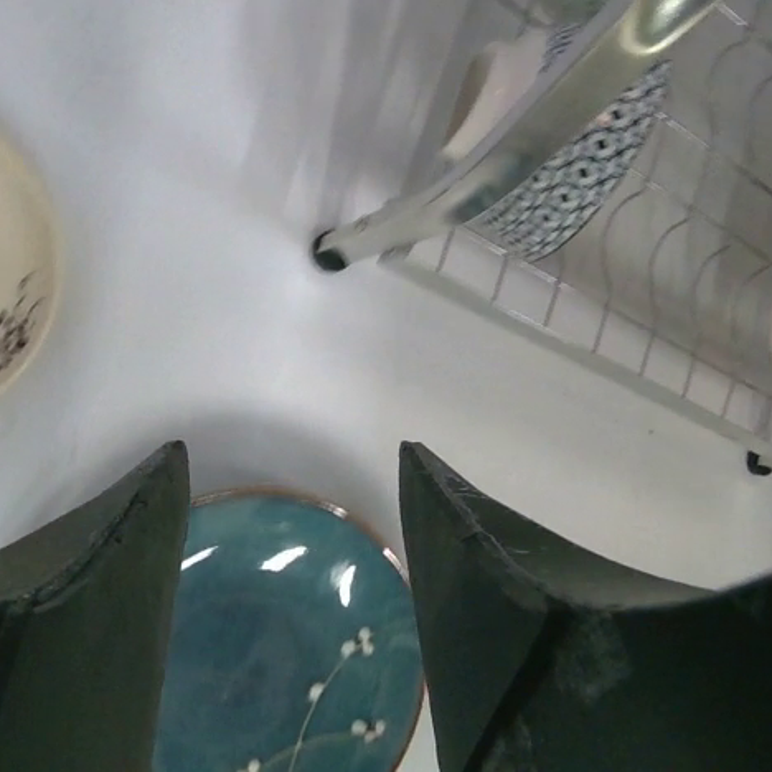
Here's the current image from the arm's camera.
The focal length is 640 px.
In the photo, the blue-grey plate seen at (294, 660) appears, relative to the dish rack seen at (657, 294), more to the left.
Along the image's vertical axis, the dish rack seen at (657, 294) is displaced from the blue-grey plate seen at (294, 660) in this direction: up.
